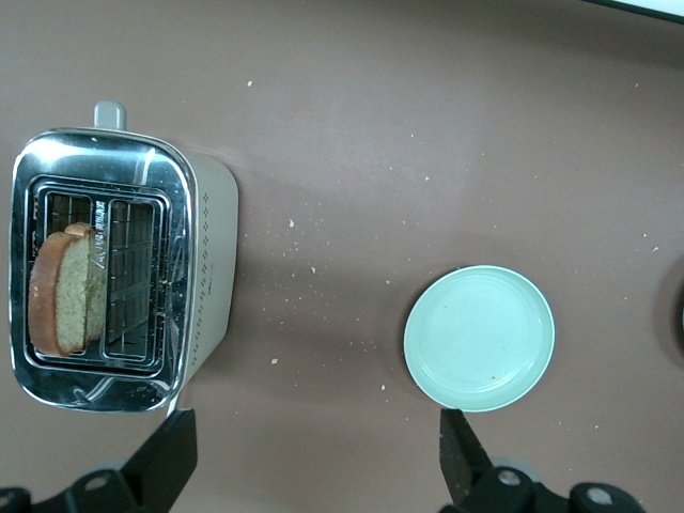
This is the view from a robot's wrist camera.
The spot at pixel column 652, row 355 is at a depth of 22.5 in.
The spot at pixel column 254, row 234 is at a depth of 20.9 in.
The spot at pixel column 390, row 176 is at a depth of 20.7 in.
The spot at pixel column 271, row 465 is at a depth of 22.8 in.
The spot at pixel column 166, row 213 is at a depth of 13.6 in.
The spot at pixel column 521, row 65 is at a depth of 20.1 in.
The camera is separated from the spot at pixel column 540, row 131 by 20.6 in.
